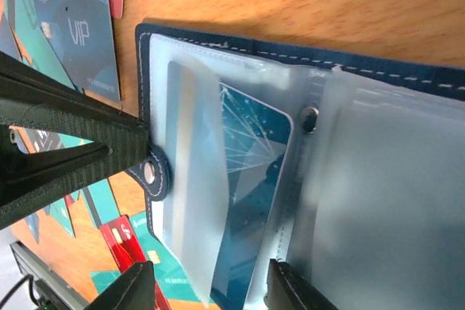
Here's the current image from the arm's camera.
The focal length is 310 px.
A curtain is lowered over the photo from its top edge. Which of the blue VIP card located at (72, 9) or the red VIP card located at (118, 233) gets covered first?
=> the blue VIP card
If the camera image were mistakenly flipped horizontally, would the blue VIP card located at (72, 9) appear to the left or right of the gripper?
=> right
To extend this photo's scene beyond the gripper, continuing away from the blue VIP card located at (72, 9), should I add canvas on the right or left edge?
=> right
